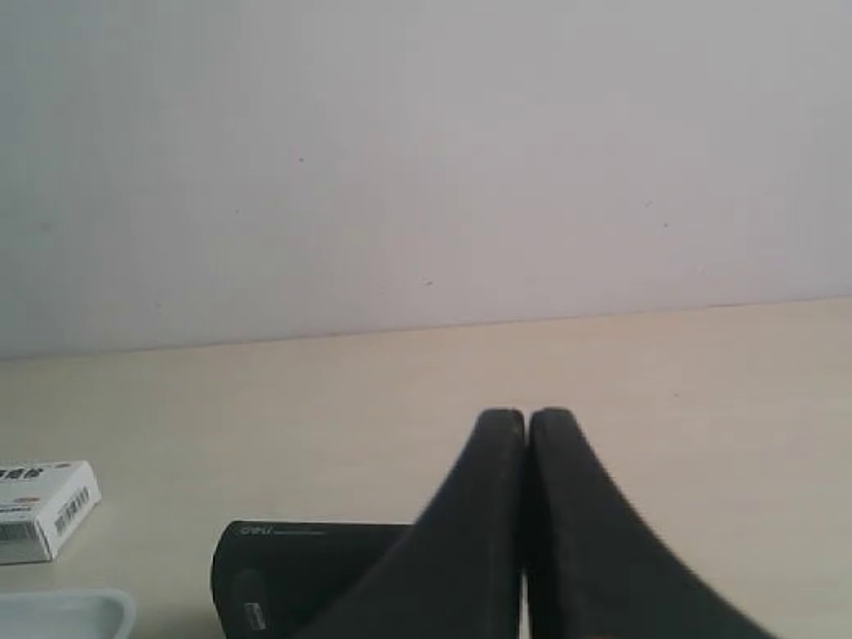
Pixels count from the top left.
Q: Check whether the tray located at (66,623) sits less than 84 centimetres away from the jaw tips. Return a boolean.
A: True
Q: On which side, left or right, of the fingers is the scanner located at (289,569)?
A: left
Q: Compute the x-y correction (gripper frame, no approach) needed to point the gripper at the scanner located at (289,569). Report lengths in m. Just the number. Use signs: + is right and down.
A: [-0.095, 0.176]
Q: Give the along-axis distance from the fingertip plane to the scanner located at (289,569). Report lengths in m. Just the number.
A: 0.172
